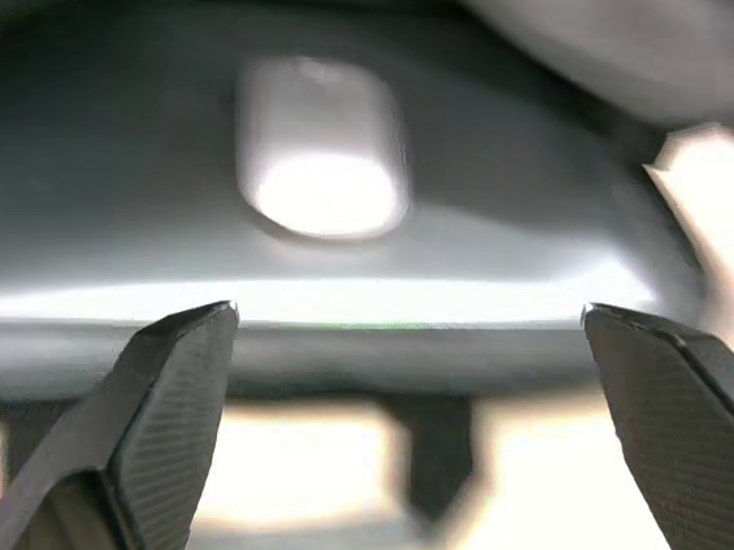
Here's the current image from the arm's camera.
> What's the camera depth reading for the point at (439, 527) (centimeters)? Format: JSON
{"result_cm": 16.2}
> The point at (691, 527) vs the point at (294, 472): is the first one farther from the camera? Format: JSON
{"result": false}
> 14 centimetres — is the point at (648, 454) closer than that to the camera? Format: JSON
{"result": true}
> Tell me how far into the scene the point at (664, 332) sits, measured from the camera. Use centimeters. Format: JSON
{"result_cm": 7.8}
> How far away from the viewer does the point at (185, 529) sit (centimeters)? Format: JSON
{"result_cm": 7.3}
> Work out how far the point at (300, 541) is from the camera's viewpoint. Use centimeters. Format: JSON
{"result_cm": 15.6}
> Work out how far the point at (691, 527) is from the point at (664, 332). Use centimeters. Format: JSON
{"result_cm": 2.7}
